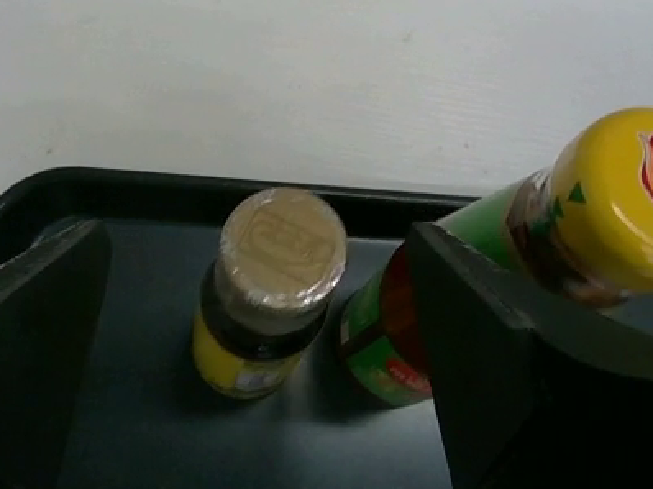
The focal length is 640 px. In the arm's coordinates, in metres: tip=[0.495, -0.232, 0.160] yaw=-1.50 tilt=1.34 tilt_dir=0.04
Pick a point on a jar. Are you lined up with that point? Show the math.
Jar: at (278, 268)
Going straight down, the gripper lands at: (254, 237)
Error right in the picture ≈ 0.004 m
Error up in the picture ≈ -0.009 m
Picture right, in the arm's axes = (cos(yaw), sin(yaw)) = (cos(-1.50), sin(-1.50)) = (0.071, -0.997)
Picture up, in the arm's axes = (-sin(yaw), cos(yaw)) = (0.997, 0.071)
Move = error right × picture right + error up × picture up = 0.004 × (0.071, -0.997) + (-0.009) × (0.997, 0.071) = (-0.009, -0.005) m
Target = tip + move = (0.495, -0.232) + (-0.009, -0.005) = (0.486, -0.237) m
Distance to move = √((-0.009)² + (-0.005)²) = 0.010 m
Lined up (within 0.02 m)? 0.010 < 0.02, so yes
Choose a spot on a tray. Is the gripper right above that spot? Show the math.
Tray: at (176, 465)
Going straight down, the gripper lands at: (254, 237)
Error right in the picture ≈ -0.014 m
Error up in the picture ≈ -0.045 m
Picture right, in the arm's axes = (cos(yaw), sin(yaw)) = (cos(-1.50), sin(-1.50)) = (0.071, -0.997)
Picture up, in the arm's axes = (-sin(yaw), cos(yaw)) = (0.997, 0.071)
Move = error right × picture right + error up × picture up = -0.014 × (0.071, -0.997) + (-0.045) × (0.997, 0.071) = (-0.046, 0.011) m
Target = tip + move = (0.495, -0.232) + (-0.046, 0.011) = (0.449, -0.221) m
Distance to move = √((-0.046)² + 0.011²) = 0.047 m
Lined up (within 0.02 m)? 0.047 ≥ 0.02, so no
